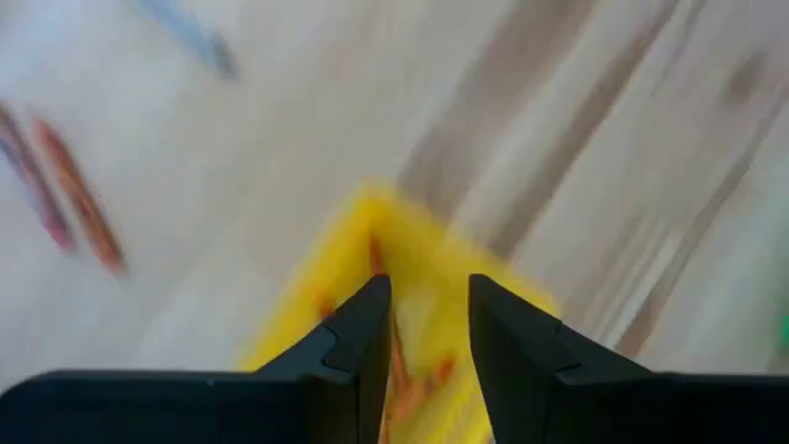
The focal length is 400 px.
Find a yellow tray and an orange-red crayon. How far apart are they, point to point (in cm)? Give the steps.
Yellow tray: at (387, 233), depth ~ 23.2 cm
Orange-red crayon: at (72, 184), depth ~ 22.0 cm
Offset in the image plane ~ 17.8 cm
Depth offset = 23.2 - 22.0 = 1.2 cm
Straight-line distance = sqrt(offset in the image plane**2 + depth offset**2) = sqrt(17.8**2 + 1.2**2) = 17.8 cm
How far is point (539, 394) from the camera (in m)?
0.065
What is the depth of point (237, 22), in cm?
22.9
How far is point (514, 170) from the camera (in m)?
0.244
